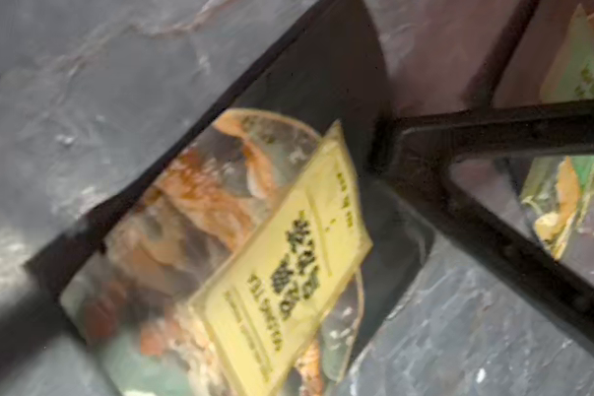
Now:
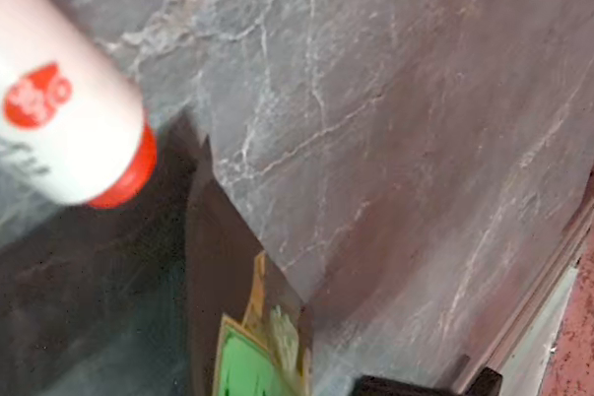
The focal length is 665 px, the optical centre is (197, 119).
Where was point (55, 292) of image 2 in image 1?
out of view
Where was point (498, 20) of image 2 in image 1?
out of view
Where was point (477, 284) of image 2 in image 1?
out of view
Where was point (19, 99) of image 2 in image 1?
out of view
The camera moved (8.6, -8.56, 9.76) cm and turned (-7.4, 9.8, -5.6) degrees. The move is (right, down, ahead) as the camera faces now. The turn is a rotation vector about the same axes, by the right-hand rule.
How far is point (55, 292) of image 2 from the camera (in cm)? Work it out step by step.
Match in image 1: out of view, so can't triangulate
Estimated depth ~ 9.9 cm
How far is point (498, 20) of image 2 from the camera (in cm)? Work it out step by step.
Match in image 1: out of view, so can't triangulate
Estimated depth ~ 21.1 cm
